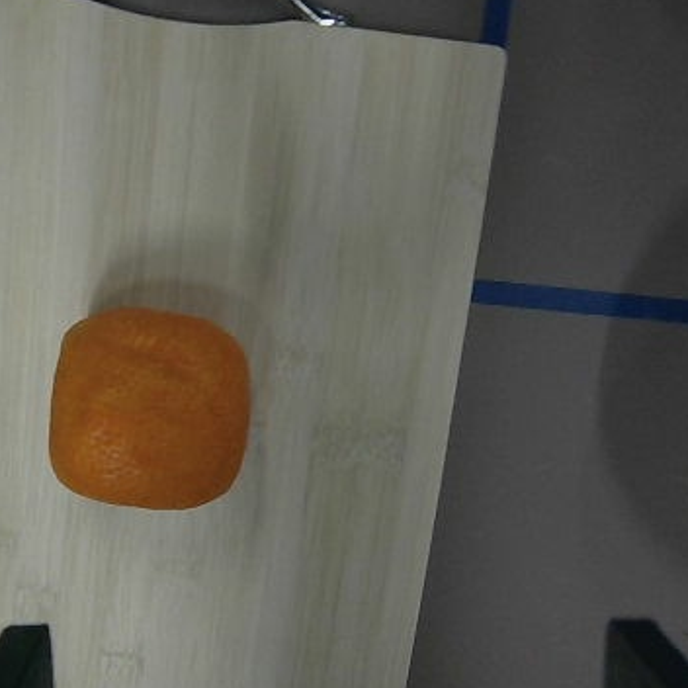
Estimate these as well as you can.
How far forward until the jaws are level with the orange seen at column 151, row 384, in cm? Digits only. 14.0
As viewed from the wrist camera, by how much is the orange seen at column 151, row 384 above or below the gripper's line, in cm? up: 2.2
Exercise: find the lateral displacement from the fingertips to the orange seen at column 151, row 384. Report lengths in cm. left: 4.6
